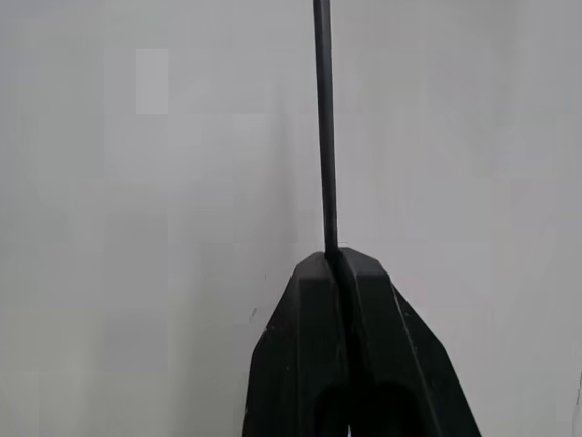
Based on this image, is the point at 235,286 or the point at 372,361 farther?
the point at 235,286

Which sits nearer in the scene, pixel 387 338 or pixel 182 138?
pixel 387 338

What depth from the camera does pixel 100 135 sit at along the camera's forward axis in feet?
0.412

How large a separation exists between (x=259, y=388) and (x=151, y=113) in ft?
0.333

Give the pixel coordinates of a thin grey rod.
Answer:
(325,117)

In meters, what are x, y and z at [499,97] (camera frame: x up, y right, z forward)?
(0.056, 0.097, 0.184)

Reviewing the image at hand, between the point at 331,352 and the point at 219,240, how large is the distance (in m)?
0.085

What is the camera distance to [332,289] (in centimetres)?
7.4

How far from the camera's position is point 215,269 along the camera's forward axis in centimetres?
13.9

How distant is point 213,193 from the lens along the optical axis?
13.9cm

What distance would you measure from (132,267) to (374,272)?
8.7 centimetres

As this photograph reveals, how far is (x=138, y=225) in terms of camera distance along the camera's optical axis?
0.131 meters

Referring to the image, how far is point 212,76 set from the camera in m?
0.135

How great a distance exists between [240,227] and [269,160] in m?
0.026

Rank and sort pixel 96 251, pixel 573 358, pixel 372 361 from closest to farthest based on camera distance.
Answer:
pixel 372 361
pixel 96 251
pixel 573 358

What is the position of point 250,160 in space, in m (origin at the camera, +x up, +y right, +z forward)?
(0.020, -0.014, 0.142)

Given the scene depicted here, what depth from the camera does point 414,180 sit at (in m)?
0.164

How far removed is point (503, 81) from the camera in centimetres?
18.4
